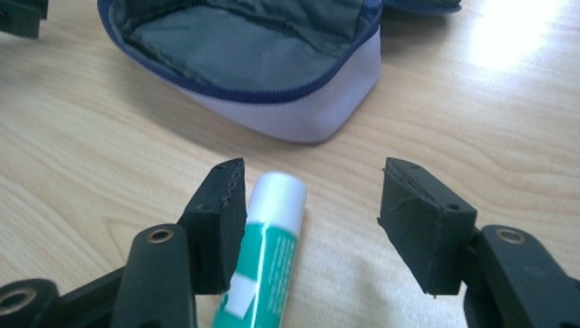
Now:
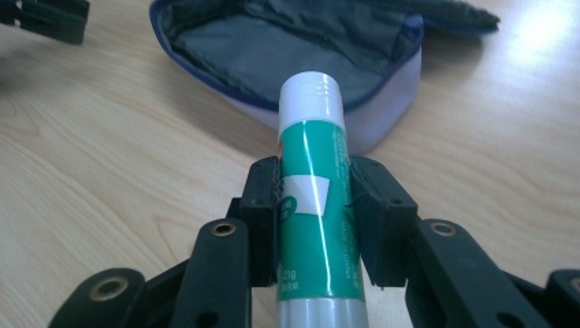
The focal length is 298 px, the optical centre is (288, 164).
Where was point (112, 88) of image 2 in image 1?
[66, 87]
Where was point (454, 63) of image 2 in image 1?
[419, 44]
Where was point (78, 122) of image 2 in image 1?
[28, 124]
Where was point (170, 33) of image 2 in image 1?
[124, 26]
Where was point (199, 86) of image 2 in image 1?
[157, 81]
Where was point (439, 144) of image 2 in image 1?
[402, 126]
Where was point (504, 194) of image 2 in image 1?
[467, 174]
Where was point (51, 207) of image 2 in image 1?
out of view
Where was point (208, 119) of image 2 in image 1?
[165, 114]
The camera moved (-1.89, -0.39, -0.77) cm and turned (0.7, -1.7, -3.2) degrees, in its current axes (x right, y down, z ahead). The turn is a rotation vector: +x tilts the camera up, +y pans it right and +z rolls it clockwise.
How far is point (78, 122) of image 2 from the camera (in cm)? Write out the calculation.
In image 1: (28, 124)
Lens distortion: small
Corrected for the turn = (28, 124) rotated by (-0.7, 1.7, 3.2) degrees = (46, 115)
Disparity in x = 46 − 78 = -32 px
Pixels from centre = 46 − 288 = -242 px
Depth = (focal length × move right − pixels from centre × move ahead) ÷ disparity = (298 × (-1.89) − (-242) × (-0.77)) ÷ (-32) = (-563.22 − 186.34) ÷ (-32) = -749.56 ÷ (-32) = 23.4 cm
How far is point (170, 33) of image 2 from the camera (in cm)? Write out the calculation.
In image 1: (124, 26)
Lens distortion: small
Corrected for the turn = (124, 26) rotated by (-0.7, 1.7, 3.2) degrees = (144, 24)
Disparity in x = 144 − 170 = -26 px
Pixels from centre = 144 − 288 = -144 px
Depth = (focal length × move right − pixels from centre × move ahead) ÷ disparity = (298 × (-1.89) − (-144) × (-0.77)) ÷ (-26) = (-563.22 − 110.88) ÷ (-26) = -674.1 ÷ (-26) = 25.9 cm
